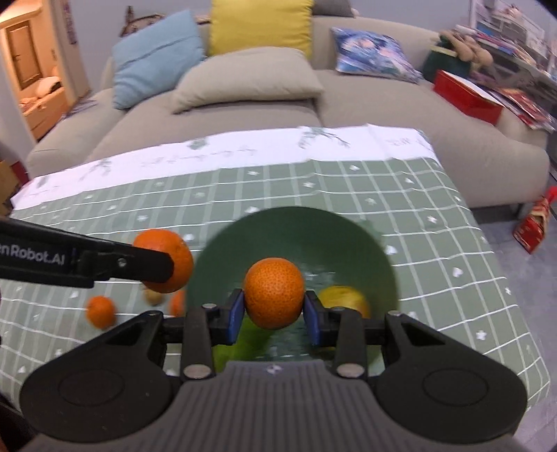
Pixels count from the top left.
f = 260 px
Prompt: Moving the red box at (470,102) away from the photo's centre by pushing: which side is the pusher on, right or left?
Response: left

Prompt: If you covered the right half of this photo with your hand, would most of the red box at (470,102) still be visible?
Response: no

